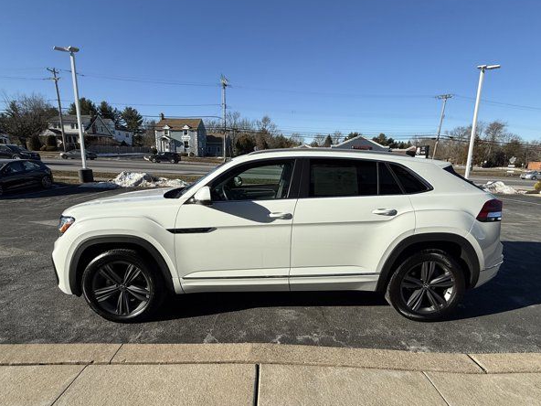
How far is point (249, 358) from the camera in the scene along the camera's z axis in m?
2.45

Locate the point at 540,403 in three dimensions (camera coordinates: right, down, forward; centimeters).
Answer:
(187, 139, 204)

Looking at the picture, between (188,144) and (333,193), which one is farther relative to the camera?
(188,144)

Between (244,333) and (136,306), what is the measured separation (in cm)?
114

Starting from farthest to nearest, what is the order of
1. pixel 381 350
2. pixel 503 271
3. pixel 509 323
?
pixel 503 271 → pixel 509 323 → pixel 381 350

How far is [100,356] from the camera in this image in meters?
2.49

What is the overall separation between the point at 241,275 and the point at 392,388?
4.99 feet

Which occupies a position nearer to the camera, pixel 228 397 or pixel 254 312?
pixel 228 397

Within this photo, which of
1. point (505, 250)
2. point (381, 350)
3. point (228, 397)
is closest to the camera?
point (228, 397)

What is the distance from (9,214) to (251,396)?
9377 millimetres

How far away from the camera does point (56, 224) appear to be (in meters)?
7.14

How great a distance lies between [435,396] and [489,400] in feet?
1.19

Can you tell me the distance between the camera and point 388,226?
2.83 meters

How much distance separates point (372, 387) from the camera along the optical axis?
7.14 feet

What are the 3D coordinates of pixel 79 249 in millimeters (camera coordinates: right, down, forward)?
(-1800, 436, 2851)

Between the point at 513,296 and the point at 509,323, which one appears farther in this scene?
the point at 513,296

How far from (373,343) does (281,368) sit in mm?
946

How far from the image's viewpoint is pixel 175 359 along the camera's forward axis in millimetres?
2440

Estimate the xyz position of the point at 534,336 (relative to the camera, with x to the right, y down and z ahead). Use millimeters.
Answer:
(2574, 1298, 2880)

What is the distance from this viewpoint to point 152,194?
346 cm

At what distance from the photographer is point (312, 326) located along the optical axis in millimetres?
2978

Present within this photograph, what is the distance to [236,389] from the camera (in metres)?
2.13

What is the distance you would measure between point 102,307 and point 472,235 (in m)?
3.69
